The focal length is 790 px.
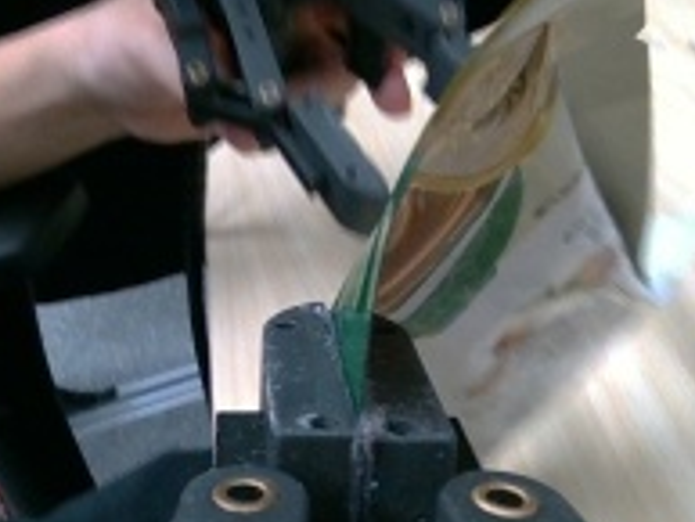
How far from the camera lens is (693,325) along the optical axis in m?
0.272

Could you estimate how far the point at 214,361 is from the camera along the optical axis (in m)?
0.331

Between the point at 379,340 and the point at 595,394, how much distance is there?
0.174m

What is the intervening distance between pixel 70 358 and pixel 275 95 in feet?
4.575

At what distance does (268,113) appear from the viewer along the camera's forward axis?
22.4 centimetres

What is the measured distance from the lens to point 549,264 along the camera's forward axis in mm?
167

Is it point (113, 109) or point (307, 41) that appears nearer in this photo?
point (307, 41)

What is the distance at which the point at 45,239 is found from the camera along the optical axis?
1.212ft

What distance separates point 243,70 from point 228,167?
9.40 inches

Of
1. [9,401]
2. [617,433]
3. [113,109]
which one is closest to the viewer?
[617,433]

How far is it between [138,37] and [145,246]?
100.6cm

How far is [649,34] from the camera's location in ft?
1.417

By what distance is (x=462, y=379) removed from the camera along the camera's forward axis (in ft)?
0.546

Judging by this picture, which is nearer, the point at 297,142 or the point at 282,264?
the point at 297,142

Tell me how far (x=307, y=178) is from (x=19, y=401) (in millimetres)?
268

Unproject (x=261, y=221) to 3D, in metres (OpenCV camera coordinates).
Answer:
(-0.046, -0.021, 0.411)

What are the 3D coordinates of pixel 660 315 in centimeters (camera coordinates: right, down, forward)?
(10.5, 1.9, 28.0)

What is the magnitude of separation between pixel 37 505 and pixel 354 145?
12.71 inches

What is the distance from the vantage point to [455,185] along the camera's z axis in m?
0.125

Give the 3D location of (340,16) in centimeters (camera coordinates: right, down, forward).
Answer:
(-0.3, -8.3, 27.3)

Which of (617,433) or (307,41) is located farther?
(307,41)

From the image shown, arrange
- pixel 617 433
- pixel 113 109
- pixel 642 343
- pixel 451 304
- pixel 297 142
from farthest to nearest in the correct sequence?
pixel 113 109, pixel 642 343, pixel 617 433, pixel 297 142, pixel 451 304

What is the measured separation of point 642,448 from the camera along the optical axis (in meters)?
0.241
